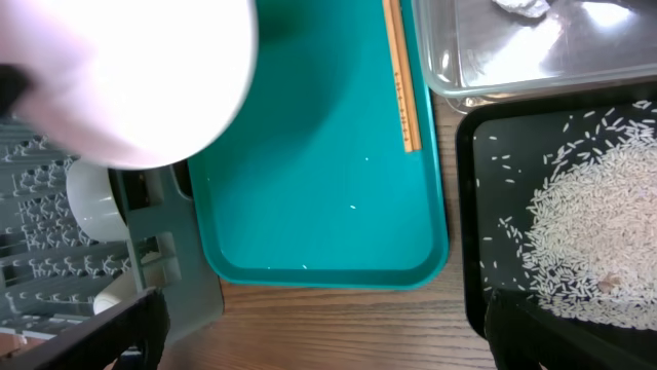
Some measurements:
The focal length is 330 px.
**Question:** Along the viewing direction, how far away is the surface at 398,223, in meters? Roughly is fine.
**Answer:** Around 0.32 meters

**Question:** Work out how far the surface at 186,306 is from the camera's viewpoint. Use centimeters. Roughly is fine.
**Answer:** Around 40 centimeters

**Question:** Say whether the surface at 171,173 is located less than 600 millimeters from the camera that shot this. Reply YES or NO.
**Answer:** YES

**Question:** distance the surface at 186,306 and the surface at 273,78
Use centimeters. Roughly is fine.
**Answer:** Around 29 centimeters

